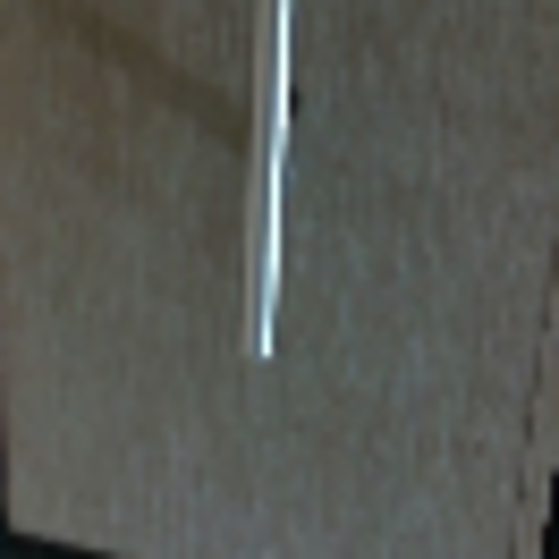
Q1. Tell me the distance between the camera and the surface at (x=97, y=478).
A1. 36.8 cm

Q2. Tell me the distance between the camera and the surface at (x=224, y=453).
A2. 35.5 cm

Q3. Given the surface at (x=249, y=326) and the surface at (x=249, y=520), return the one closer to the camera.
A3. the surface at (x=249, y=326)

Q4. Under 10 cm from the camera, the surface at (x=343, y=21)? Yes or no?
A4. no

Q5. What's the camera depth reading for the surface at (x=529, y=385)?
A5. 32.8 cm

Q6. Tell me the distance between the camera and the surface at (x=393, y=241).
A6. 32.2 cm

